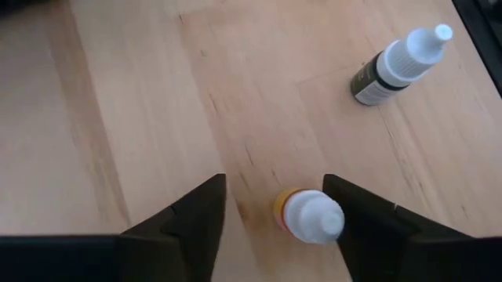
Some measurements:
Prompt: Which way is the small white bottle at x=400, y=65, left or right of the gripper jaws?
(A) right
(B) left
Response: (A) right

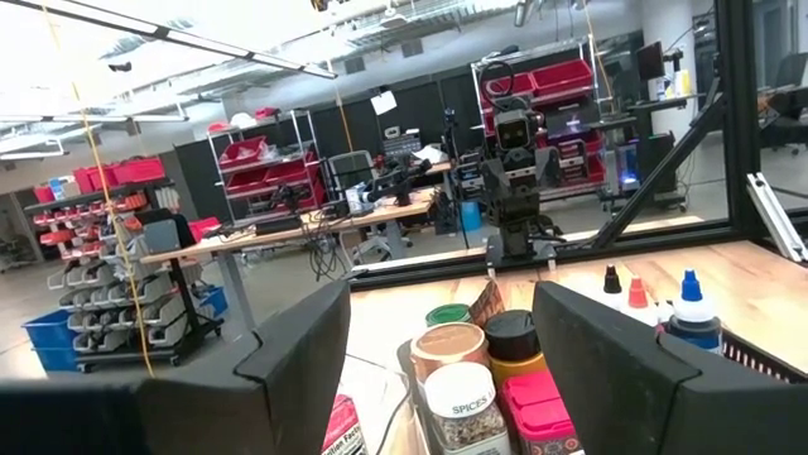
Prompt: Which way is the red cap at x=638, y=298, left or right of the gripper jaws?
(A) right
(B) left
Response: (A) right

